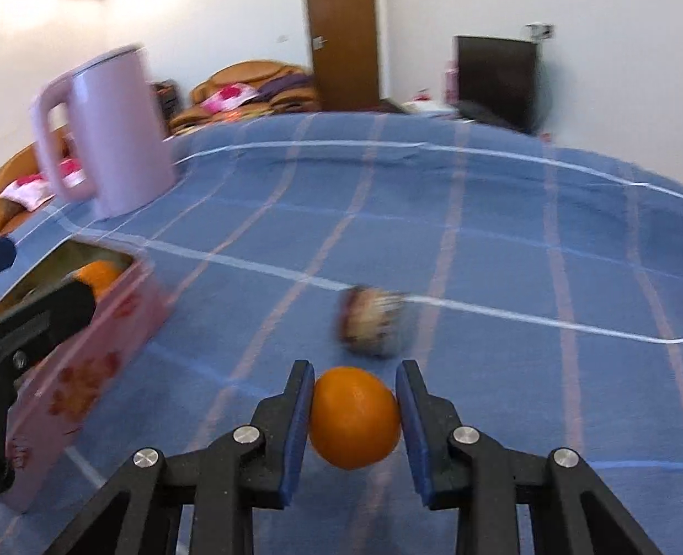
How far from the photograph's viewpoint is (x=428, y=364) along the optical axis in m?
0.17

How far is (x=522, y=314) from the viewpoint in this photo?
0.19 meters

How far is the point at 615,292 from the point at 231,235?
316 mm

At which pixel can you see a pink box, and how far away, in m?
(89, 372), 0.154 m

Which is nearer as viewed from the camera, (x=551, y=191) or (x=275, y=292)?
(x=275, y=292)

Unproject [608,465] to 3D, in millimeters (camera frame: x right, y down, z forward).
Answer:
(124, 88, 102)

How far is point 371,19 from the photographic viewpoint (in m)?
3.21

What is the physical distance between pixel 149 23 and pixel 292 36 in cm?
183.9

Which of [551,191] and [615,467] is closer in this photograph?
[615,467]

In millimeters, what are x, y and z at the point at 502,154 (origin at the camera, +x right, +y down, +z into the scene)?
(147, -113, 272)

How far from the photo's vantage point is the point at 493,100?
142.5 cm

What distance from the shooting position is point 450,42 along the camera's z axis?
1942mm

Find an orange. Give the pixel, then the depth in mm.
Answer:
[355,419], 100 mm

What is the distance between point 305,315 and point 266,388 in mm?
54

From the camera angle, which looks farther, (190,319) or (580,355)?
(190,319)

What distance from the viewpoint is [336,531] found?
10.7cm

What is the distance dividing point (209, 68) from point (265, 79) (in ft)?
2.91

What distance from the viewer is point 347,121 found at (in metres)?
0.34

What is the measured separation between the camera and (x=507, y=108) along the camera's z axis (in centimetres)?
132.6
